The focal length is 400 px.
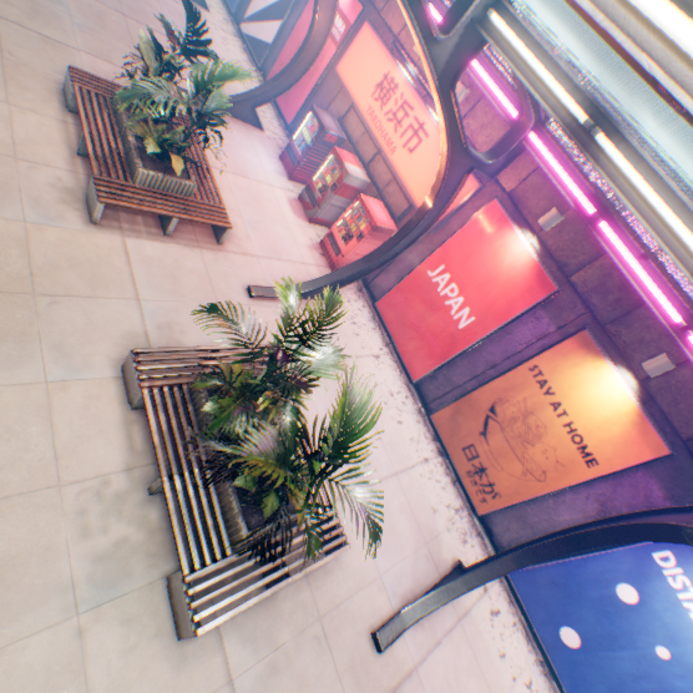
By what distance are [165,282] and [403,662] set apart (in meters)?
8.09

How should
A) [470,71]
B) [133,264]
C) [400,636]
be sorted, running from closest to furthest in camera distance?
[400,636], [133,264], [470,71]

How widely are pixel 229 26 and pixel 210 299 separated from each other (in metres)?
15.0

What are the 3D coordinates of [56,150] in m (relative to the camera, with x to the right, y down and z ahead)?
(-5.70, -3.89, 7.93)

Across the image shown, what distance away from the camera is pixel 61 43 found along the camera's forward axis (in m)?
9.62

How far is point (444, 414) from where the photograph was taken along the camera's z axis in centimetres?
1025

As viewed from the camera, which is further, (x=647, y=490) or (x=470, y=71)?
(x=470, y=71)

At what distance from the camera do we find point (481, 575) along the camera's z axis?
24.9 feet

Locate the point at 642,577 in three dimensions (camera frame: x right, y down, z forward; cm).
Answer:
(554, 430, 741)

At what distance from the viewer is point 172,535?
5791mm

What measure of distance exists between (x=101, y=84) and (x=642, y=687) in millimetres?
16445

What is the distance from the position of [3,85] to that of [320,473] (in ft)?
32.1

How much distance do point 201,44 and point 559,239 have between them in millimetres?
8339

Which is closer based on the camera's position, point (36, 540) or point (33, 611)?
point (33, 611)

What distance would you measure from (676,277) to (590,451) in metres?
3.64

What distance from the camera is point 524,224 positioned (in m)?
8.78

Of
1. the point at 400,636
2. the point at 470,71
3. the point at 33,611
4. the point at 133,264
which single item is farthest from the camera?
the point at 470,71

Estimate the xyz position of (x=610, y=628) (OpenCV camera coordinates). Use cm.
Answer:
(518, 552, 783)

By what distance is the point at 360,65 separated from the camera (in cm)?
1163

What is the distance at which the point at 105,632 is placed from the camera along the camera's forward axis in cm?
486

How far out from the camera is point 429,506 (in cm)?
920

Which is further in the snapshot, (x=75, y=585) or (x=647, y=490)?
(x=647, y=490)

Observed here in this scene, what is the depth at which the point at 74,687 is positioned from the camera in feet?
14.8
